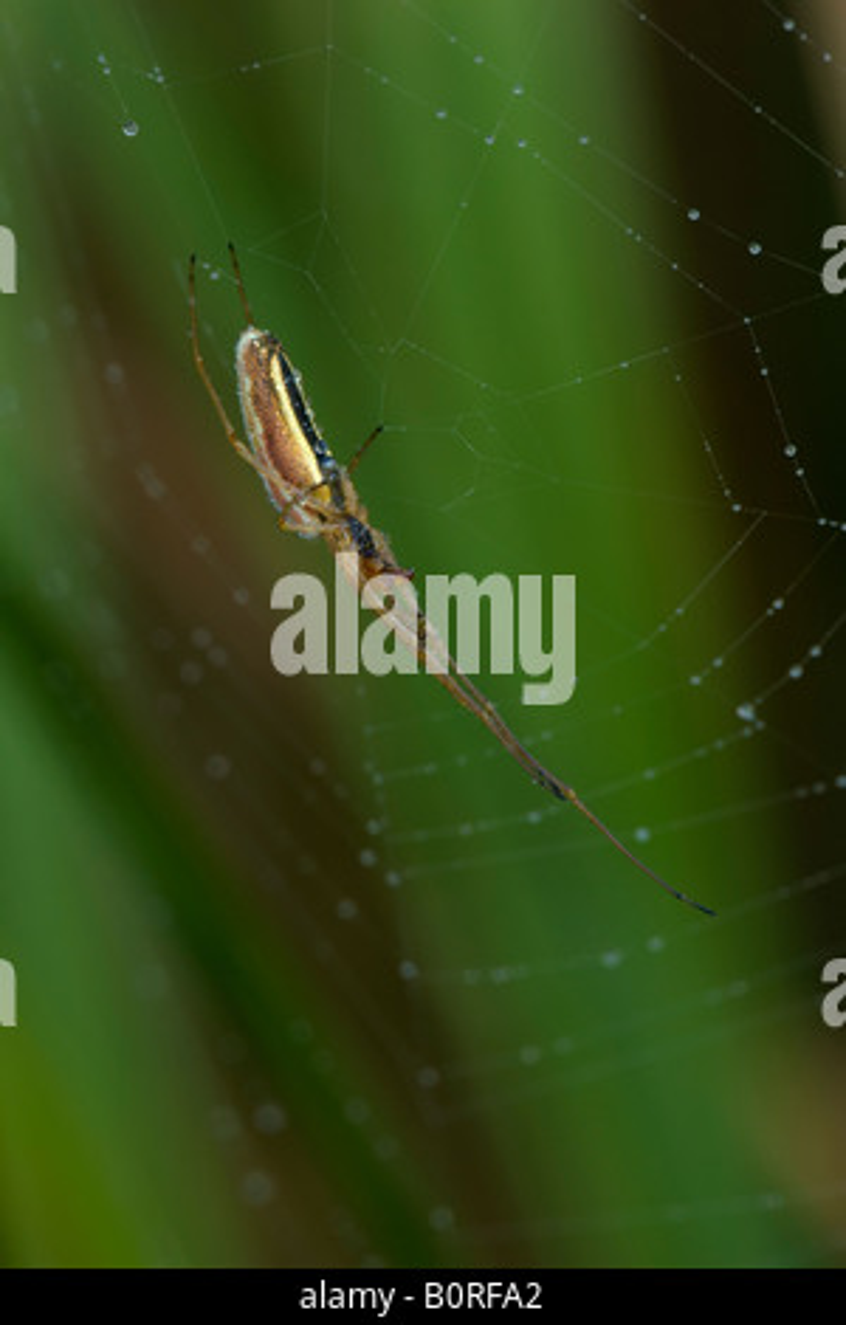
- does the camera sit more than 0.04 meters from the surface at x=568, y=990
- Yes.
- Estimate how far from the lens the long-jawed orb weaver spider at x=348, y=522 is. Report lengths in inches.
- Approx. 3.2 inches.
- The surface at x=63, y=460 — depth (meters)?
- Approx. 0.087 meters.
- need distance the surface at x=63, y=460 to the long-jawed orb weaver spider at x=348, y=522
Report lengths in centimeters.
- Approx. 1.4 centimeters.
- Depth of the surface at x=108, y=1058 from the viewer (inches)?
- Approx. 3.4 inches.
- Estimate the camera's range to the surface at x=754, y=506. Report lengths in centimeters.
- Approx. 8.5 centimeters.
